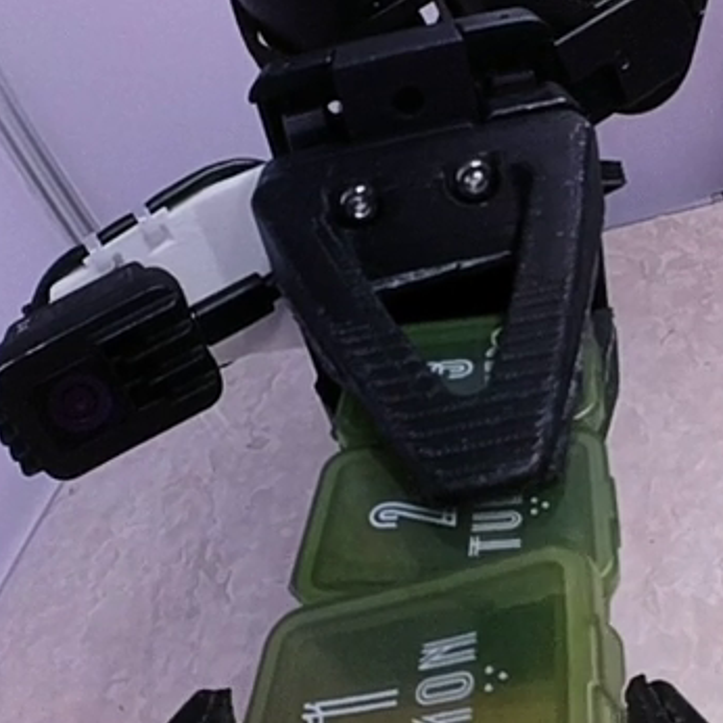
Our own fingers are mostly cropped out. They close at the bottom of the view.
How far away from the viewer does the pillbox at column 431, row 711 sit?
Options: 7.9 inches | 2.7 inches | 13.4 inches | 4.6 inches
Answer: 2.7 inches
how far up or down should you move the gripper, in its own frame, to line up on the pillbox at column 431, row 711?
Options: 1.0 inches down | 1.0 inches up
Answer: 1.0 inches up
